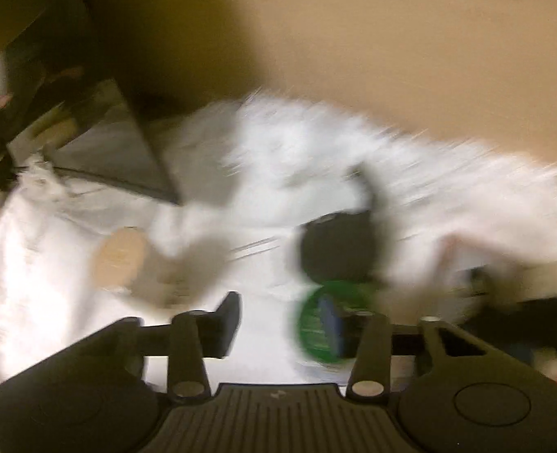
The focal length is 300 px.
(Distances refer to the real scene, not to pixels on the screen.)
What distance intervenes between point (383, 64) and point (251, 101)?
0.133 m

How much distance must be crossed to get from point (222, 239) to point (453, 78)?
0.302 m

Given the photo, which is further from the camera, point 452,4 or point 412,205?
point 412,205

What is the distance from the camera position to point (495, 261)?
0.732 feet

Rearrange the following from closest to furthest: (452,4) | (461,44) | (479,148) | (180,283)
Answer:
1. (452,4)
2. (461,44)
3. (479,148)
4. (180,283)

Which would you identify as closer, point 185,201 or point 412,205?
point 412,205

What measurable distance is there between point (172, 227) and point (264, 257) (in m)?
0.133

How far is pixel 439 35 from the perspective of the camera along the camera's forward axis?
0.581 feet

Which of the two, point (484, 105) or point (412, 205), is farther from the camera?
point (412, 205)

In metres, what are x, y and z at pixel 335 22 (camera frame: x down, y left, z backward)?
(-0.169, -0.047, -0.210)

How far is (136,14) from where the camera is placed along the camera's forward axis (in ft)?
0.868

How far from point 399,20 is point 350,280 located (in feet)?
0.715

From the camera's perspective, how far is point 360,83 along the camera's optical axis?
0.249 meters

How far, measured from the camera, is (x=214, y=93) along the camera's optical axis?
0.322 m

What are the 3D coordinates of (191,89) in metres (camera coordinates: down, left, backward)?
(-0.165, 0.104, -0.334)

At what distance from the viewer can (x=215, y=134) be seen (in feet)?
1.031

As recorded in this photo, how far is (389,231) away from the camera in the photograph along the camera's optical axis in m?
0.277

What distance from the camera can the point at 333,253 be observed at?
0.844 ft

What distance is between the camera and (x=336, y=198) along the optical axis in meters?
0.289

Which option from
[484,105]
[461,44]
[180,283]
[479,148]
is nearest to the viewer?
[461,44]

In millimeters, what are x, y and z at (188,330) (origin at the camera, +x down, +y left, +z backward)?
(30, 26, -82)

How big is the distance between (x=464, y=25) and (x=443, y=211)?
17.1 cm

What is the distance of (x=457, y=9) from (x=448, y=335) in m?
0.220
